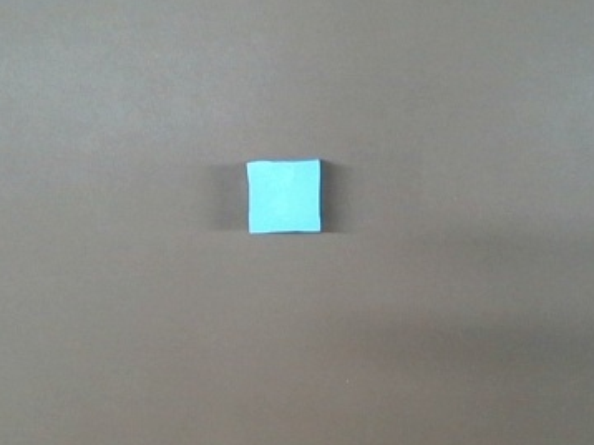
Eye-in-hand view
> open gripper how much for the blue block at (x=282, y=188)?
5.8 centimetres.
